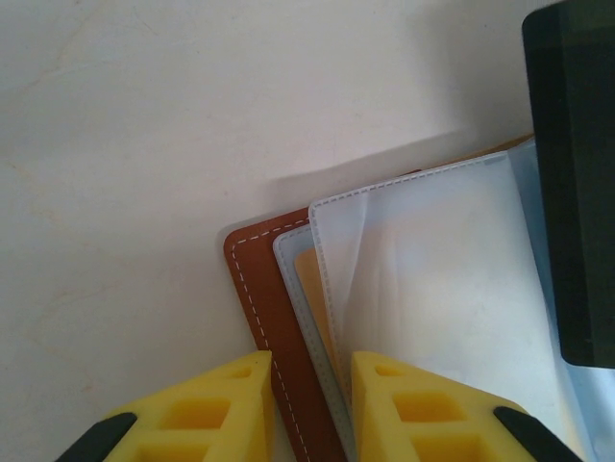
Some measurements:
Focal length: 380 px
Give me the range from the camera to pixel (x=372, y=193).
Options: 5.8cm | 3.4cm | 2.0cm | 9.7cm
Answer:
9.7cm
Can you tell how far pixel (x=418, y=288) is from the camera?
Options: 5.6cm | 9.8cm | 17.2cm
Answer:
9.8cm
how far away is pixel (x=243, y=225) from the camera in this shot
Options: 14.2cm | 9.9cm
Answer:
9.9cm
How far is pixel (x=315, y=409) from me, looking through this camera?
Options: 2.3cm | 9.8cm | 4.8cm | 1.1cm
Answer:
9.8cm
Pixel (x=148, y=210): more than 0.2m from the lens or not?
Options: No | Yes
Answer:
No
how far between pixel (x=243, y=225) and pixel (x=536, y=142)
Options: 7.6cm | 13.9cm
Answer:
7.6cm
